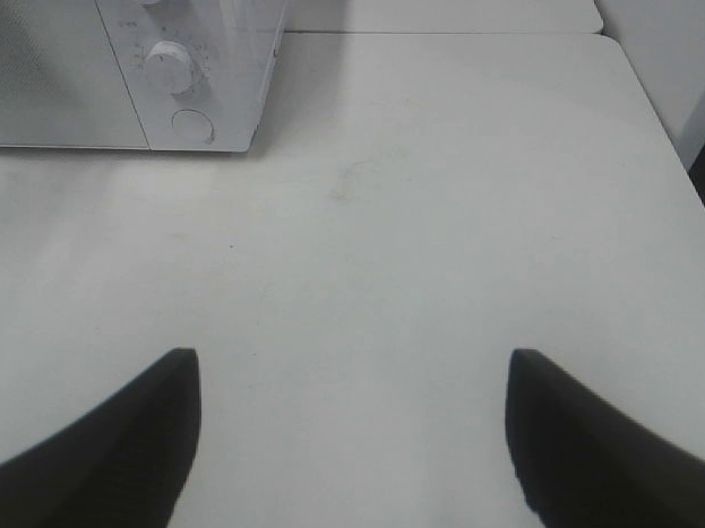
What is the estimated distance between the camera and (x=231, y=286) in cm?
44.0

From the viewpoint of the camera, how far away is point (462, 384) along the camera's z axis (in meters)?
0.382

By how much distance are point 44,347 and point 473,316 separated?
12.12 inches

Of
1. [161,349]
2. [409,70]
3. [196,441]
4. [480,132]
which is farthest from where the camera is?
[409,70]

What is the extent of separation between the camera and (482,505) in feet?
1.092

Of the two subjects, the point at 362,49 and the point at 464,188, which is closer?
the point at 464,188

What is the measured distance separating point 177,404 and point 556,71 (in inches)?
24.66

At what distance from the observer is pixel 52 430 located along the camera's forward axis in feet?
1.210

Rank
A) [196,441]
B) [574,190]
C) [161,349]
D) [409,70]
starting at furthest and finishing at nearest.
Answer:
[409,70] → [574,190] → [161,349] → [196,441]

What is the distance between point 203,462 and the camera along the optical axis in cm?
35.4

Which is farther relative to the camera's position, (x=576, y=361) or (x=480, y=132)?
(x=480, y=132)

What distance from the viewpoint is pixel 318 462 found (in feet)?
1.152

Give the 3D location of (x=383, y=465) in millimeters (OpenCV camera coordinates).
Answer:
(19, 122, 349)

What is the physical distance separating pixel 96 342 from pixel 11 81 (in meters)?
0.239

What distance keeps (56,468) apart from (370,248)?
0.393 meters

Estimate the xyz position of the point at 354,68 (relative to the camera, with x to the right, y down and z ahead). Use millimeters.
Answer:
(3, -222, 633)

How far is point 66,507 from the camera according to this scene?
0.066 m

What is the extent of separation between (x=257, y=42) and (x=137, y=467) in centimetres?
50.6

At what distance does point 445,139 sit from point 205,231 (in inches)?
9.68

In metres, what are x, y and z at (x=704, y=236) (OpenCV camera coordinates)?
(0.287, -0.022, 0.463)

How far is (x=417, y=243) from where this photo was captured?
0.463m

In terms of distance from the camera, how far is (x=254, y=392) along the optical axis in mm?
382

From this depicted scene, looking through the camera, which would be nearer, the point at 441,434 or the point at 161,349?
the point at 441,434
